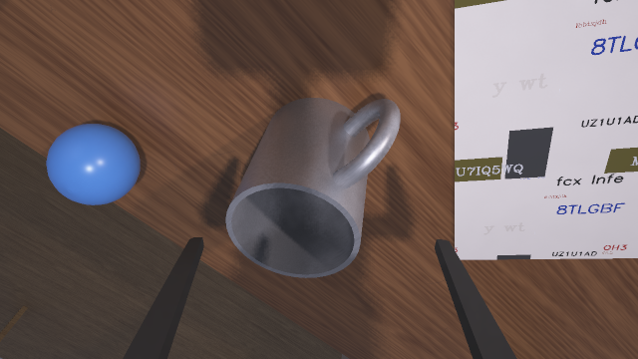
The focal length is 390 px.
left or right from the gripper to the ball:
left
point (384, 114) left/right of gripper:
right
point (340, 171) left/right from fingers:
right: 1.0 centimeters
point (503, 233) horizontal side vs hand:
right
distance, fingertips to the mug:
5.8 centimeters
